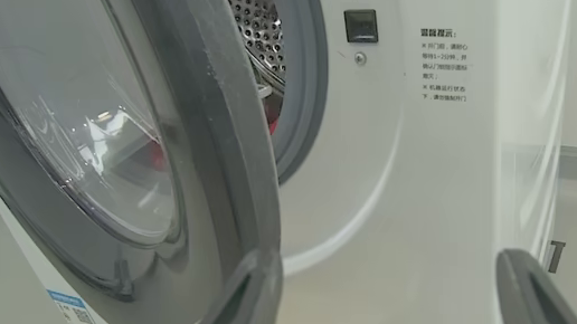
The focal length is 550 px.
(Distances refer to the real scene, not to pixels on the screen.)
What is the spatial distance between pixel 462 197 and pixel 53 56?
35.8 centimetres

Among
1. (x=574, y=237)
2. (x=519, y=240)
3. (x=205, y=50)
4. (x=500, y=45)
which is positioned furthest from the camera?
(x=574, y=237)

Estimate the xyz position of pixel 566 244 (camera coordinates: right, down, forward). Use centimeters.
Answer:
(39.2, 11.5, 73.7)

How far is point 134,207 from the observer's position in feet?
1.544

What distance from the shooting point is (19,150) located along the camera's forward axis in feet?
1.693

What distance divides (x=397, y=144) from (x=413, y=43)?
68 mm

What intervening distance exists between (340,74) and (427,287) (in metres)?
0.167

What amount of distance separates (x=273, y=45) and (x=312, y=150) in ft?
0.252

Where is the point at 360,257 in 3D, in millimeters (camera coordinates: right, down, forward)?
(54, 72, 412)

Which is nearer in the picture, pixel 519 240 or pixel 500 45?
pixel 500 45

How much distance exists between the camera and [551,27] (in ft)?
1.482

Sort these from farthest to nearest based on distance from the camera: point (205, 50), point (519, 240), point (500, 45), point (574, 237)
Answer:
1. point (574, 237)
2. point (519, 240)
3. point (500, 45)
4. point (205, 50)

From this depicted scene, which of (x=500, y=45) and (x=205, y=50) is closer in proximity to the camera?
(x=205, y=50)

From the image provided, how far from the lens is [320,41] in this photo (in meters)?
0.355

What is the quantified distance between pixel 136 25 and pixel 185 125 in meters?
0.039

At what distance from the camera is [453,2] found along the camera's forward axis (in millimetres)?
290

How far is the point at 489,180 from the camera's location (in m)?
0.328

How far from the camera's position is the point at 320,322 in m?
0.473

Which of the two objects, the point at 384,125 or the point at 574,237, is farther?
the point at 574,237

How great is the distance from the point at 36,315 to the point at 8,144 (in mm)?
435

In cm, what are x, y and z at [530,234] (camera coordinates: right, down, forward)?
(22.4, 6.6, 48.9)

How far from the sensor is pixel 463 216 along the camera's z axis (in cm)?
34.9

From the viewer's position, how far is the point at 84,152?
510 mm
